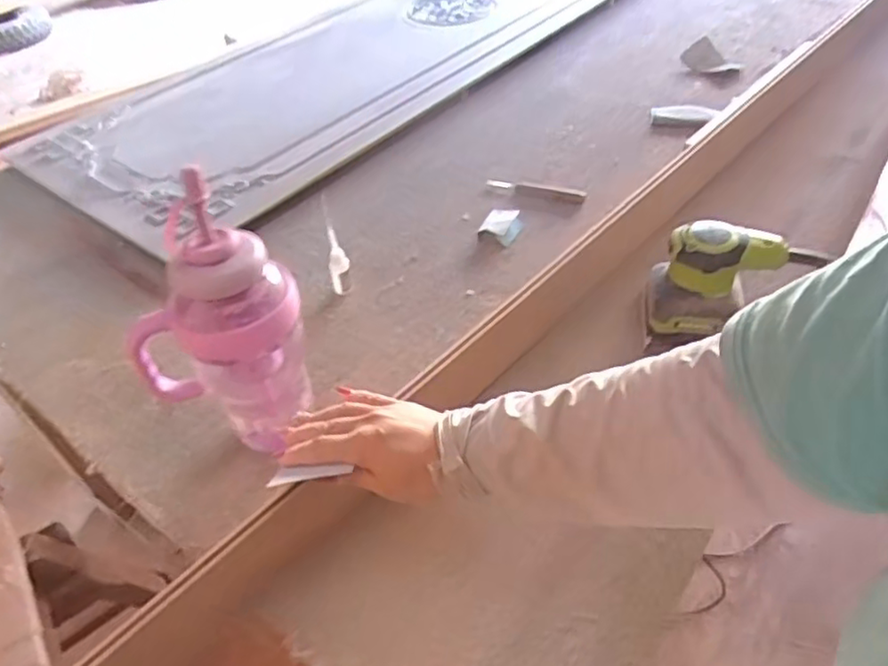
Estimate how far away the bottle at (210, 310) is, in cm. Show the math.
Edge pixels: (188, 167), (275, 453)
Real size ≈ 27.2 cm
Size in the image = √((275 − 188)² + (453 − 167)²) = 299 px
Focal length ≈ 640 px
Depth = focal length × real size / size in the image = 640 × 27.2 / 299 = 58.2 cm
